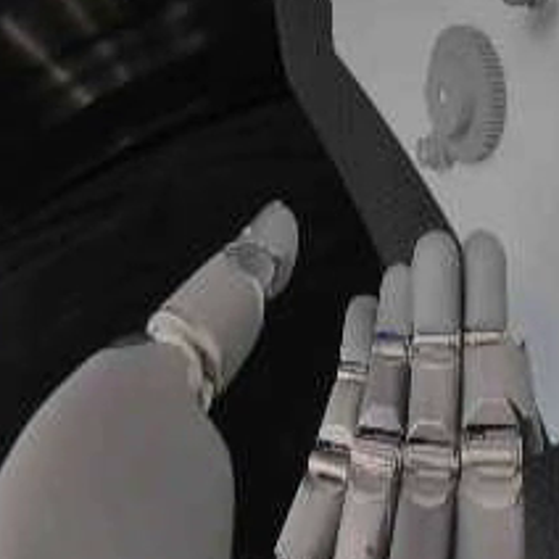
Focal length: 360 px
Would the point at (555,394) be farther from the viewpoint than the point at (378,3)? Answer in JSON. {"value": false}
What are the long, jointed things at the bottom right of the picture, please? Robotic fingers
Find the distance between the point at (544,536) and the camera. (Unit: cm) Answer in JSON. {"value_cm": 16.6}
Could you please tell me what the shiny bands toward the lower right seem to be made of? They seem to be made of metal.
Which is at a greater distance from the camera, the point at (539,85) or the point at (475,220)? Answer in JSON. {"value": "point at (475,220)"}
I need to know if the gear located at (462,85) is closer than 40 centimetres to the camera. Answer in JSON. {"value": true}
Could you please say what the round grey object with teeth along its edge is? A gear
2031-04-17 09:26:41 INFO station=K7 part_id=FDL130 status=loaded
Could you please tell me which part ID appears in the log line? The part ID in the log line is FDL130.
